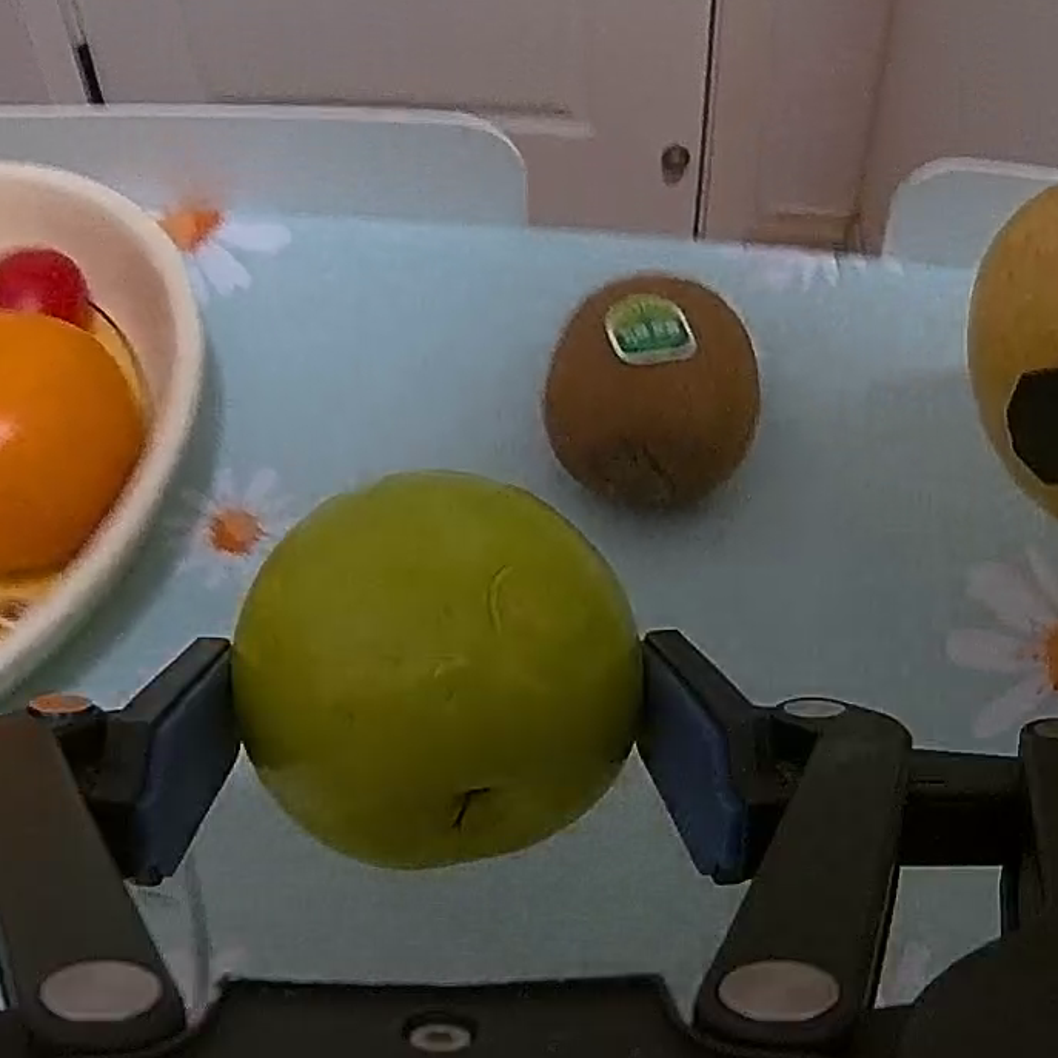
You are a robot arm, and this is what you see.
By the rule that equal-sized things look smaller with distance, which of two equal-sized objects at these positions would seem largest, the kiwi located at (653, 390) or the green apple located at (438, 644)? The green apple.
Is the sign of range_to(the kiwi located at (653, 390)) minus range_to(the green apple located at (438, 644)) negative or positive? Positive.
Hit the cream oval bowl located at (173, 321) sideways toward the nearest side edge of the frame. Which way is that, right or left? Left.
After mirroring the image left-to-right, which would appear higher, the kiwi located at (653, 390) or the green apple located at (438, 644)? The kiwi.
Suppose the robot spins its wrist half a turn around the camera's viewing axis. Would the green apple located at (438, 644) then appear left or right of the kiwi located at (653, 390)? Right.
